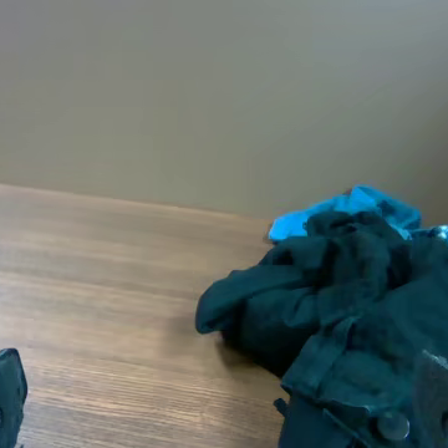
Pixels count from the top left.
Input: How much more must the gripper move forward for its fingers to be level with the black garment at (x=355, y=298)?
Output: 15.6 cm
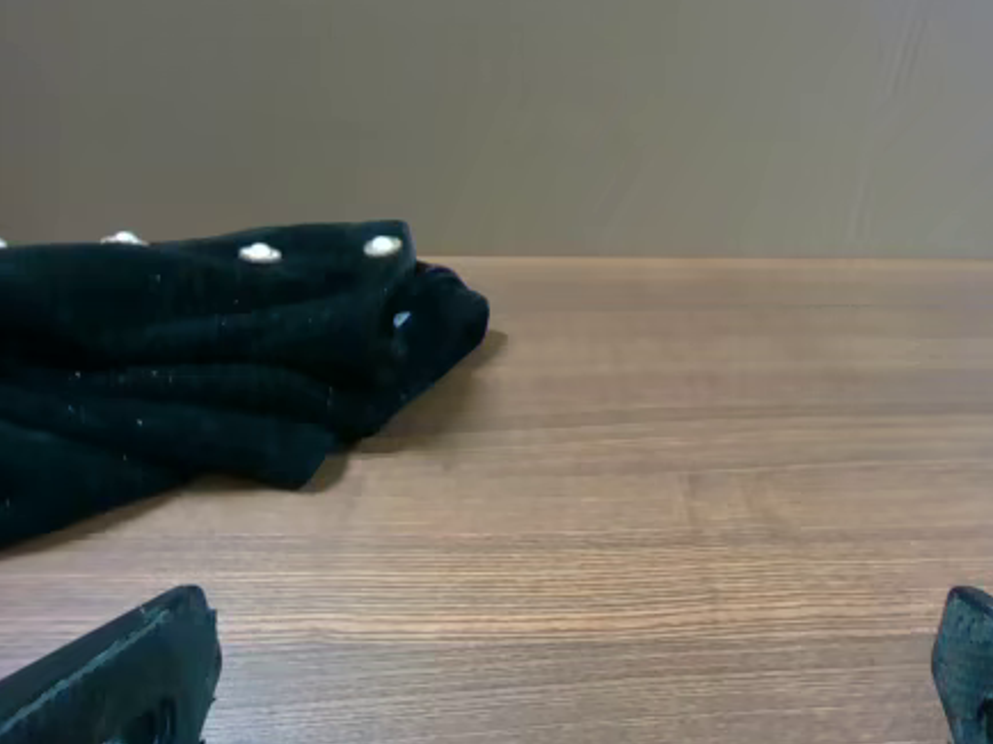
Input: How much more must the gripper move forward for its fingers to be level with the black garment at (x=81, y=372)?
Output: 23.3 cm
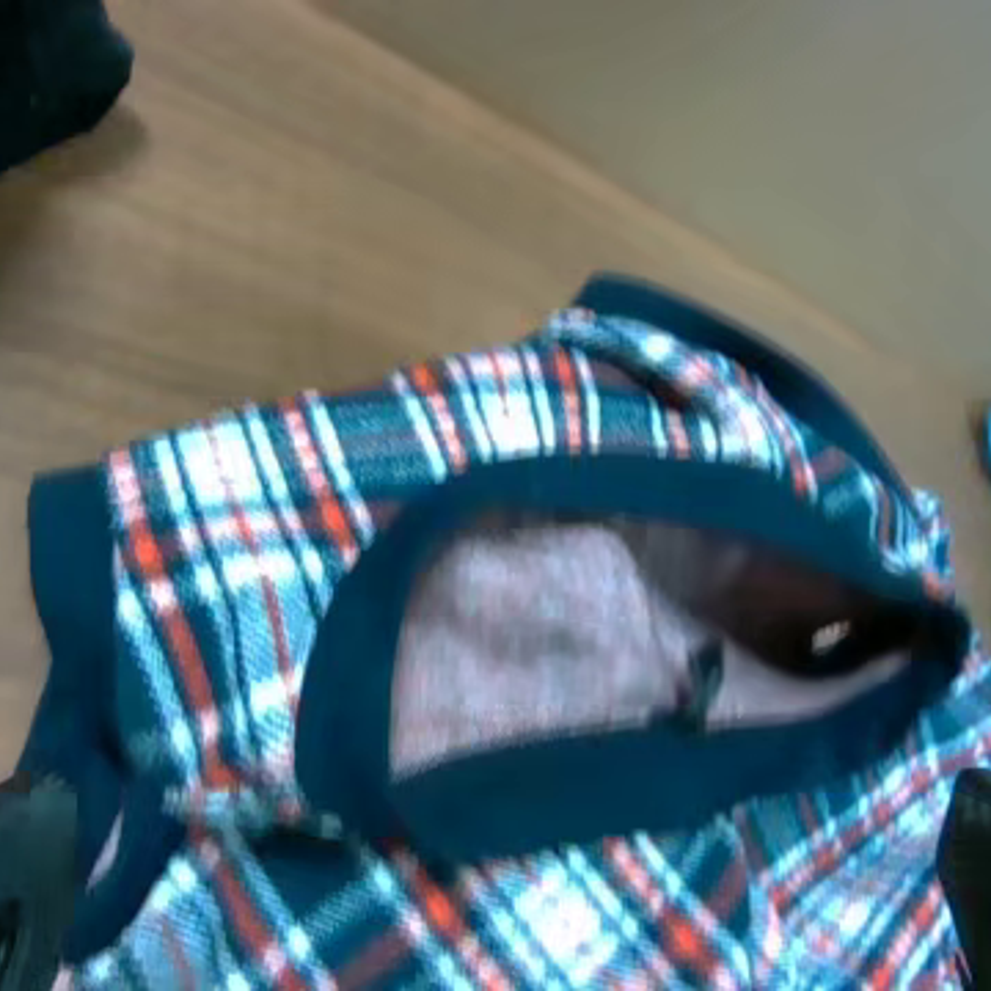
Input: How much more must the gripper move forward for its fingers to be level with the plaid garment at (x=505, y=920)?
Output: 6.3 cm
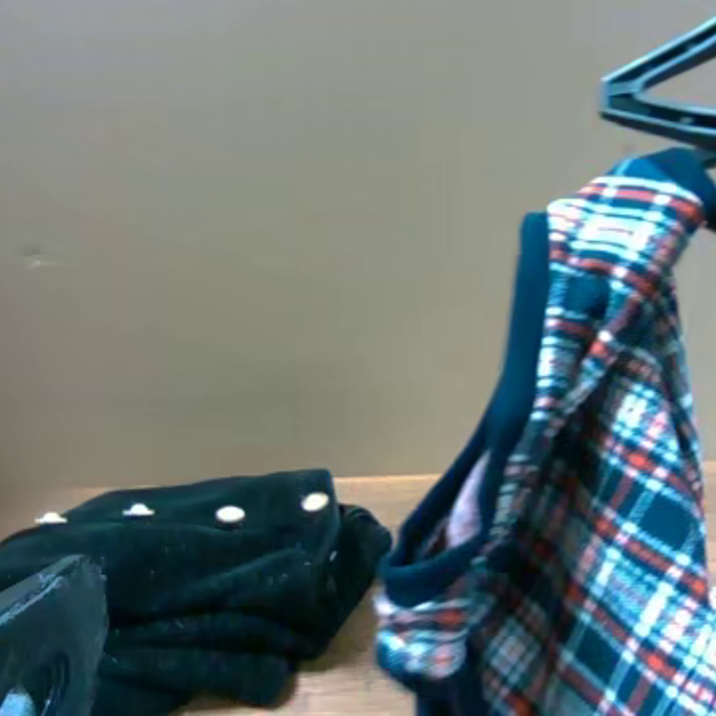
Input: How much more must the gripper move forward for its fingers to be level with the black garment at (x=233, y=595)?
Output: 26.8 cm
